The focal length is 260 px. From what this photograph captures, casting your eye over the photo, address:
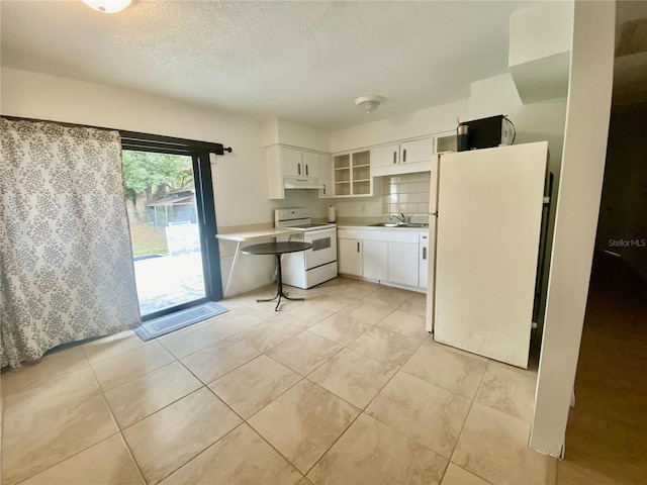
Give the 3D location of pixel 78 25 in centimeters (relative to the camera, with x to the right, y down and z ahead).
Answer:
(-150, -133, 162)

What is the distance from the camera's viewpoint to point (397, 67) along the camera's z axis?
7.41 feet

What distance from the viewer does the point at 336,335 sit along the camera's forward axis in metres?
2.44

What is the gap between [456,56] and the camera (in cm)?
210

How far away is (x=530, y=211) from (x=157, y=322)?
138 inches

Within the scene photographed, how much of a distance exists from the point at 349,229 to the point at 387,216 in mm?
663

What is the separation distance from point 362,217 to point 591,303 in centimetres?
311

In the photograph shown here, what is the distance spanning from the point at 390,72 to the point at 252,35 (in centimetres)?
123

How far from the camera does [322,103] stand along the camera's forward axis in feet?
10.1

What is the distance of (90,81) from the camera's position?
2.34 m

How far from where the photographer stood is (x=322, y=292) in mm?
3584

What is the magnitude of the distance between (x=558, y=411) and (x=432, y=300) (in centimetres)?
112

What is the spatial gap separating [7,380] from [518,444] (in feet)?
11.0

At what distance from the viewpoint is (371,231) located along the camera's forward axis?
3.77m

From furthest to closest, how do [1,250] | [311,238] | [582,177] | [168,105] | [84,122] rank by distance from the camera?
[311,238], [168,105], [84,122], [1,250], [582,177]

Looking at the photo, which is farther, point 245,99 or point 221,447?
point 245,99

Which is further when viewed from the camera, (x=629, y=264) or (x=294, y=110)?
(x=629, y=264)

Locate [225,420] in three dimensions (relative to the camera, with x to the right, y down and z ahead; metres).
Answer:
(-0.57, 1.03, 1.53)

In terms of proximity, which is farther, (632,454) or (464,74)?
(464,74)

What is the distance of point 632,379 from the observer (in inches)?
70.9

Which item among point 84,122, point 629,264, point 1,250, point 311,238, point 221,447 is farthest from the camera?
point 629,264

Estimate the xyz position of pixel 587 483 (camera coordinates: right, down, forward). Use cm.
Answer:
(115, 105, 115)

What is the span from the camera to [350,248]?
4078 millimetres
